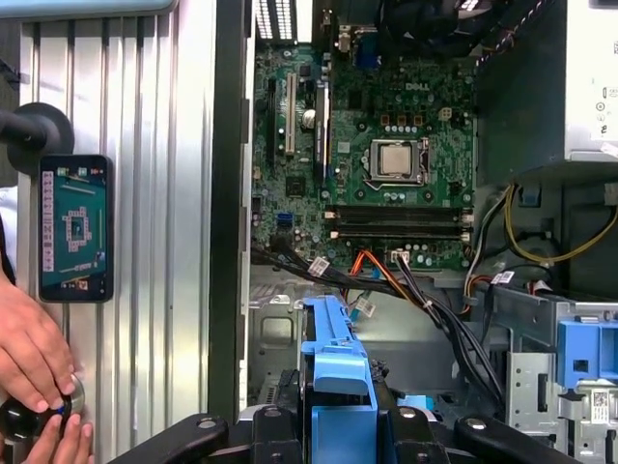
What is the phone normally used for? Calls, messages and apps
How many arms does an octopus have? An octopus has eight arms.
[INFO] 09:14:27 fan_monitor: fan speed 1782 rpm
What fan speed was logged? The logged fan speed was 1782 rpm.
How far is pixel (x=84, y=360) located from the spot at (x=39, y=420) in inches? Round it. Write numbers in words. Three inches
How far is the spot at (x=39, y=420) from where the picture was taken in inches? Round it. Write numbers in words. Sixteen inches
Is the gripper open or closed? It's hard to tell
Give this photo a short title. Robot Gripper Over an Open Computer
